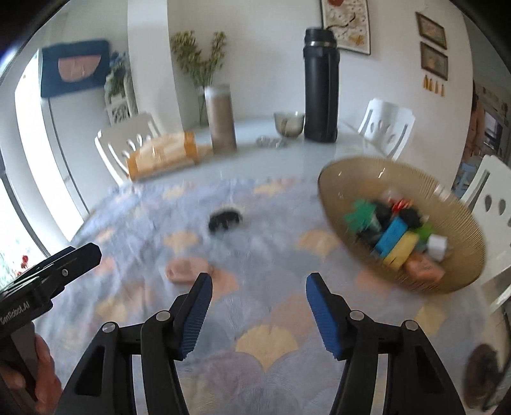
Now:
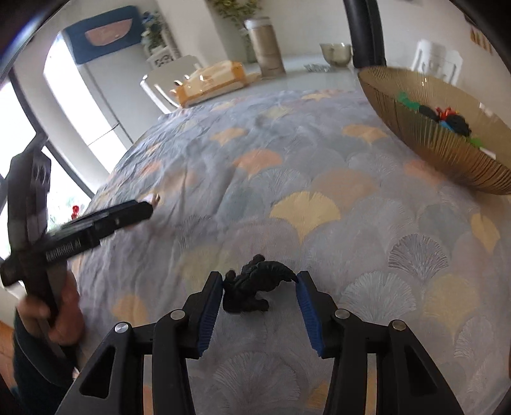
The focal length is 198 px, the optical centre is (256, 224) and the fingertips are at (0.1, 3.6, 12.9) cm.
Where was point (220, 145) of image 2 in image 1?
[174, 254]
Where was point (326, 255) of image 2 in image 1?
[288, 381]
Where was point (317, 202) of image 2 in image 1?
[276, 335]
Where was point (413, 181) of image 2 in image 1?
[363, 295]
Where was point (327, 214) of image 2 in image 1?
[286, 346]
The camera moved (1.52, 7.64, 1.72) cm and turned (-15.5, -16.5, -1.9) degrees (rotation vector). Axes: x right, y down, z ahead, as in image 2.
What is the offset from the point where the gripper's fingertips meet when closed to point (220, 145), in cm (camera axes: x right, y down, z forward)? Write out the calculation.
Match in image 1: (174, 254)
Lens distortion: too large to triangulate
Estimated depth: about 24.9 cm
Right of the camera: about -4.9 cm
Down from the camera: about -10.7 cm
From the fingertips = (right, down, depth) - fingertips = (-4.9, -10.7, 24.9) - (0.1, 3.6, 12.9) = (-5.0, -14.3, 12.0) cm
Between the fingers? no
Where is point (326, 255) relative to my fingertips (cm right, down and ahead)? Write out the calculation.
Match in image 1: (288, 381)
Lens distortion: too large to triangulate
Estimated depth: about 12.9 cm
Right of the camera: about 4.8 cm
Down from the camera: about 2.1 cm
From the fingertips = (right, down, depth) - fingertips = (4.8, 2.1, 12.9) - (0.1, 3.6, 12.9) = (4.7, -1.5, 0.0) cm
Between the fingers? maybe
